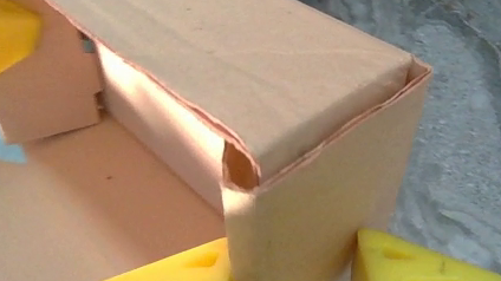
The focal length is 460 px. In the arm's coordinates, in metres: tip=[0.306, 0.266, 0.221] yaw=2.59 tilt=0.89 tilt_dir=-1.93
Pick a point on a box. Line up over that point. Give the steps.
Box: at (190, 108)
Going straight down, the gripper lands at: (298, 256)
Gap right in the image ≈ -0.007 m
Gap up in the image ≈ 0.018 m
Image right, in the arm's axes = (cos(yaw), sin(yaw)) = (cos(2.59), sin(2.59)) = (-0.852, 0.524)
Image up, in the arm's axes = (-sin(yaw), cos(yaw)) = (-0.524, -0.852)
Move = gap right × image right + gap up × image up = -0.007 × (-0.852, 0.524) + 0.018 × (-0.524, -0.852) = (-0.003, -0.019) m
Goal = tip + move = (0.306, 0.266) + (-0.003, -0.019) = (0.303, 0.247) m
Distance to move = √((-0.003)² + (-0.019)²) = 0.019 m
Already lined up (within 0.02 m)? 0.019 < 0.02, so yes
